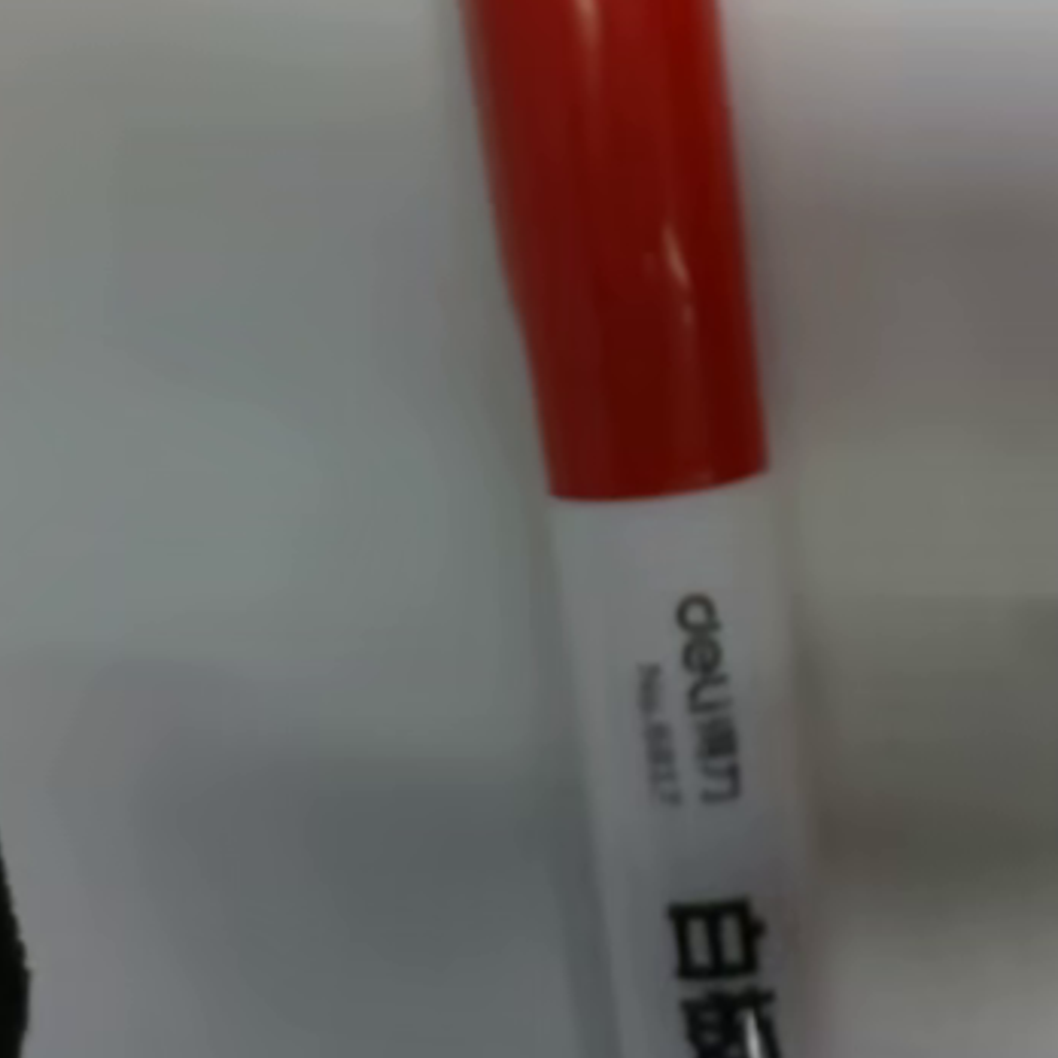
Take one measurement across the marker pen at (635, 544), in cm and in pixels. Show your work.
Actual span ≈ 1.4 cm
Opposite edges: (557, 553), (771, 529)
Span in pixels = √((771 - 557)² + (553 - 529)²) = 215 px
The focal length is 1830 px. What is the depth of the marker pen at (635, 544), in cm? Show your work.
Depth = focal length · actual span / span in pixels = 1830 · 1.4 / 215 = 11.9 cm
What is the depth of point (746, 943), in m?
0.121
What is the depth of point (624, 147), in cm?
11.3
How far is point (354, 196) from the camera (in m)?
0.132
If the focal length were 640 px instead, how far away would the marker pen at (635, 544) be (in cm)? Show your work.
Depth = focal length · actual span / span in pixels = 640 · 1.4 / 215 = 4.2 cm
